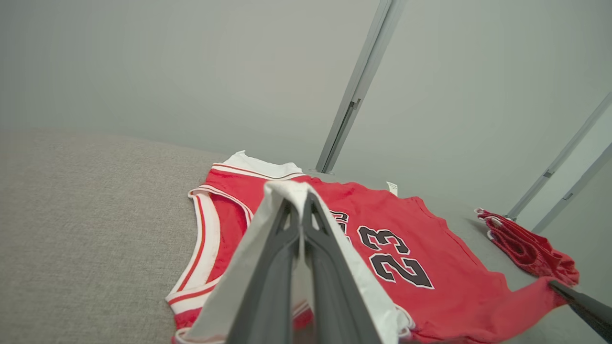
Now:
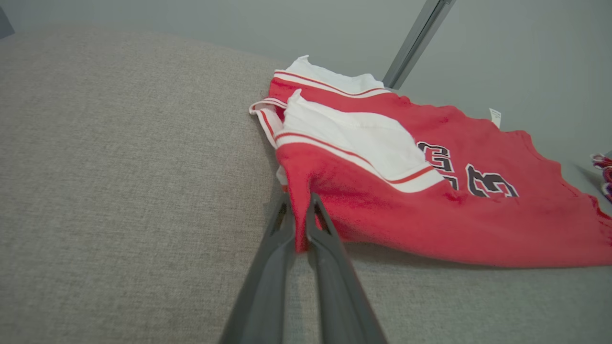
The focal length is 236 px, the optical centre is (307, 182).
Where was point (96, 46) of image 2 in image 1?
[64, 147]
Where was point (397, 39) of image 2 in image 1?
[323, 134]
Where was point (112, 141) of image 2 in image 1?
[69, 221]
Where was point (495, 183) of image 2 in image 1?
[386, 237]
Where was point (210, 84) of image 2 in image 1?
[158, 176]
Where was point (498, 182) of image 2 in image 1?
[388, 236]
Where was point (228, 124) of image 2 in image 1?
[168, 205]
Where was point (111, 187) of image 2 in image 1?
[64, 255]
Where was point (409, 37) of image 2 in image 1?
[332, 132]
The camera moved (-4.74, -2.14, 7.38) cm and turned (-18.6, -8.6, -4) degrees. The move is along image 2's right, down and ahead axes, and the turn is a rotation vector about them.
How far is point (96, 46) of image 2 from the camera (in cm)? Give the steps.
In image 1: (64, 147)
Lens distortion: too large to triangulate
Depth by eye: about 24.8 cm
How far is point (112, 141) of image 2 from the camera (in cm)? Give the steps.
In image 1: (69, 221)
Lens distortion: too large to triangulate
Depth by eye: about 16.7 cm
